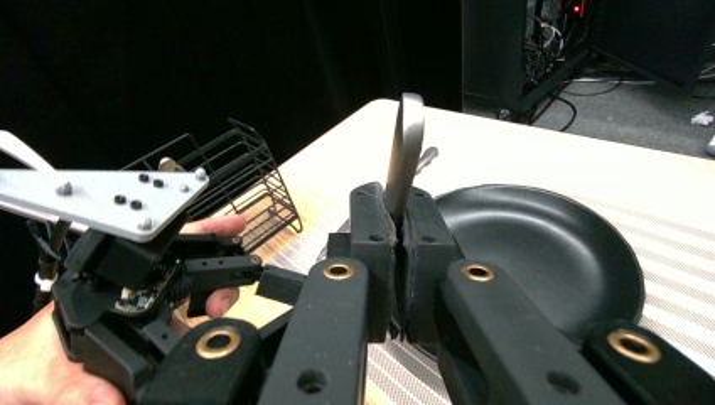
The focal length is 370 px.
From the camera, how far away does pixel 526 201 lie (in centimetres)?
37.1

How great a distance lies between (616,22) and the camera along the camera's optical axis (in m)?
1.540

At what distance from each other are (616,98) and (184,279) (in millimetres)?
1889

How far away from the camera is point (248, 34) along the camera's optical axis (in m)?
1.146

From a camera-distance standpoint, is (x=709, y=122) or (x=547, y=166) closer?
(x=547, y=166)

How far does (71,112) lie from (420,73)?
117.7cm

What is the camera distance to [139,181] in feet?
0.590

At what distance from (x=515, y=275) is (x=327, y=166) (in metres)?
0.320

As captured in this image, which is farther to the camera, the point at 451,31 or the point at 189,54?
the point at 451,31

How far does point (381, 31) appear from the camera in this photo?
1382mm

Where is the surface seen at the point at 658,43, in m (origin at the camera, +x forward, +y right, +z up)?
(1.369, 1.135, 0.599)

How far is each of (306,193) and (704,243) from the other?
1.396 feet

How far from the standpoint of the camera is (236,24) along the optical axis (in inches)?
43.73

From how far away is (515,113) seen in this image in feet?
5.220

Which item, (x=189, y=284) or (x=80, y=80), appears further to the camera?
(x=80, y=80)

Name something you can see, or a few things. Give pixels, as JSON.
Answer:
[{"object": "metal fork", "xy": [405, 142]}]

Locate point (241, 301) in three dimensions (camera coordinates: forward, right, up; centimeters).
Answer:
(39.8, -12.5, -10.8)

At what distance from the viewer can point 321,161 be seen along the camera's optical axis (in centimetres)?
57.4
